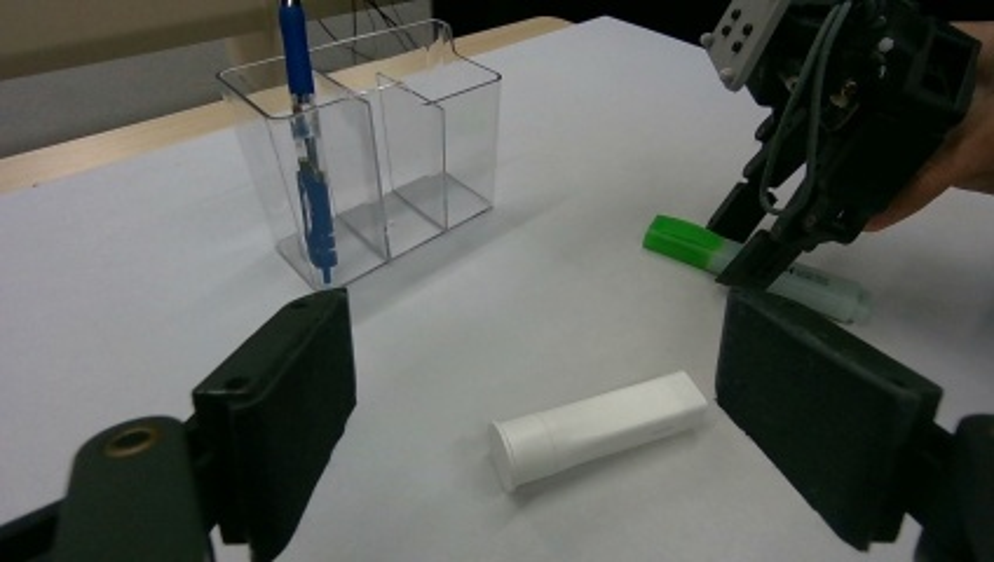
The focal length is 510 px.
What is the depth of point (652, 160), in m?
0.39
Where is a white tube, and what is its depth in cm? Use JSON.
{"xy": [598, 427], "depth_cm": 19.9}
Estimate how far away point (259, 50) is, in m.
1.67
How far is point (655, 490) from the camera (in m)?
0.20
